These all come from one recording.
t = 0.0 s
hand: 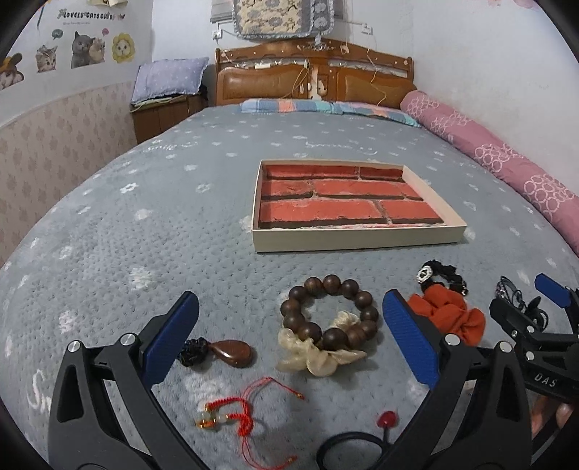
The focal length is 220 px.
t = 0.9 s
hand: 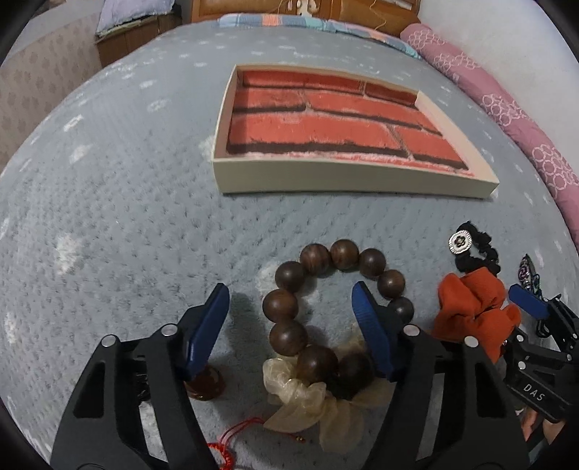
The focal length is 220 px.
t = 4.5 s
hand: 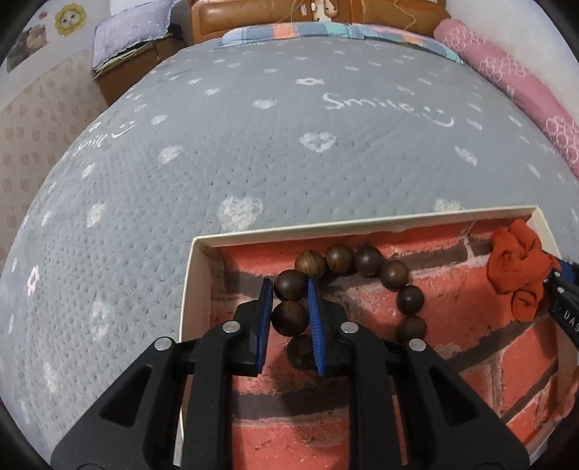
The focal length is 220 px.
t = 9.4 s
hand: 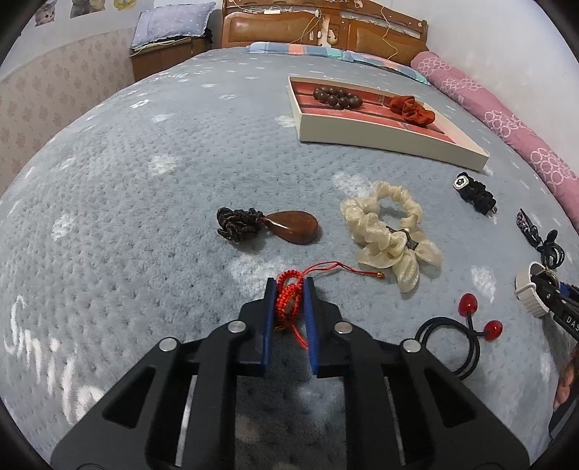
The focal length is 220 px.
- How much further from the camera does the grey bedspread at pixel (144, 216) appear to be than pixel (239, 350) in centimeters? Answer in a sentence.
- Depth-wise, the grey bedspread at pixel (144, 216) exceeds pixel (239, 350) by 8 centimetres.
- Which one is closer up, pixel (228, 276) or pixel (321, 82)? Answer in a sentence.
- Measured from the camera, the closer of pixel (228, 276) and pixel (321, 82) is pixel (228, 276).
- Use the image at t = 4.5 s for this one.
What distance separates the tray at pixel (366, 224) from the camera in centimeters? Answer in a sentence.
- The estimated depth of the tray at pixel (366, 224) from the camera is 13 centimetres.
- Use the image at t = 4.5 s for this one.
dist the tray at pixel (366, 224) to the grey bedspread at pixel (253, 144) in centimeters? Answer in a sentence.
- A string stretched from the tray at pixel (366, 224) to the grey bedspread at pixel (253, 144) would measure 17 centimetres.
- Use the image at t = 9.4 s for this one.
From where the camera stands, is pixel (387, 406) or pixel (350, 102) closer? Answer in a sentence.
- Of pixel (387, 406) and pixel (350, 102), nearest the camera position is pixel (387, 406).
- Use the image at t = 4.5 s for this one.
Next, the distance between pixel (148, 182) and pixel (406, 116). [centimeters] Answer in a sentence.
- Measured in 3D, the distance from pixel (148, 182) to pixel (406, 116) is 36 centimetres.
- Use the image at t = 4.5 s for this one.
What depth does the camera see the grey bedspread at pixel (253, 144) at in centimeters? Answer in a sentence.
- Measured from the camera, the grey bedspread at pixel (253, 144) is 24 centimetres away.
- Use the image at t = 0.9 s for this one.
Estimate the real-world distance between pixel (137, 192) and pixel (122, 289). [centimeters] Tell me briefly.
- Pixel (137, 192) and pixel (122, 289) are 8 centimetres apart.
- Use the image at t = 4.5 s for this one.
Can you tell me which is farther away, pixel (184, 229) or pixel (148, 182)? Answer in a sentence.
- Out of pixel (184, 229) and pixel (148, 182), the one further from the camera is pixel (148, 182).
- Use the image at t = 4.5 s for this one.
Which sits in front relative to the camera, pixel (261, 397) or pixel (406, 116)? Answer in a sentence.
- In the comparison between pixel (261, 397) and pixel (406, 116), the closer to the camera is pixel (261, 397).
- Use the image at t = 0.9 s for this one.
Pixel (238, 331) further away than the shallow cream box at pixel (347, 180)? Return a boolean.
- false
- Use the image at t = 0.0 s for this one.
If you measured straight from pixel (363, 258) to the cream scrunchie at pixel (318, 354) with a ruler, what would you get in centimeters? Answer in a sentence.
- The straight-line distance between pixel (363, 258) and the cream scrunchie at pixel (318, 354) is 16 centimetres.
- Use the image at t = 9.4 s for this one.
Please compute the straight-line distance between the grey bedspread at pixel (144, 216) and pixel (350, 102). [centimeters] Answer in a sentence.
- The estimated distance from pixel (350, 102) to the grey bedspread at pixel (144, 216) is 36 centimetres.
